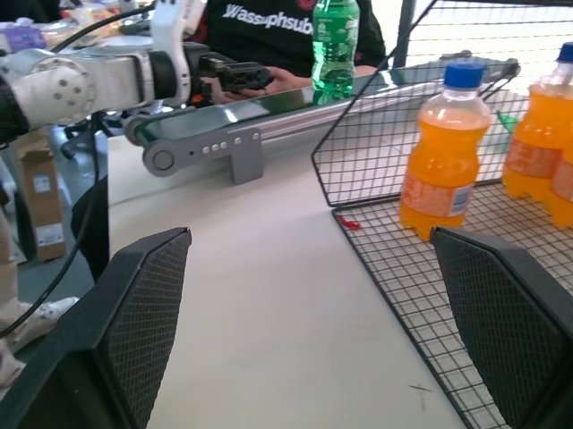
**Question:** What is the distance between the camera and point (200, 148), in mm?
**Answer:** Point (200, 148) sits about 395 mm away.

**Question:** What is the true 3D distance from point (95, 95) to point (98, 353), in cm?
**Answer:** Close to 33.7 cm.

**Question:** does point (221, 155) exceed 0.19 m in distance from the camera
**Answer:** yep

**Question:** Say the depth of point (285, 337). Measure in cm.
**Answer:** Looks like 26.0 cm.

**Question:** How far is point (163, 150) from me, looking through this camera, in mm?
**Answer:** Roughly 373 mm from the viewpoint.

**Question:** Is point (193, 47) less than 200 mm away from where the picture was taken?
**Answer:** nope

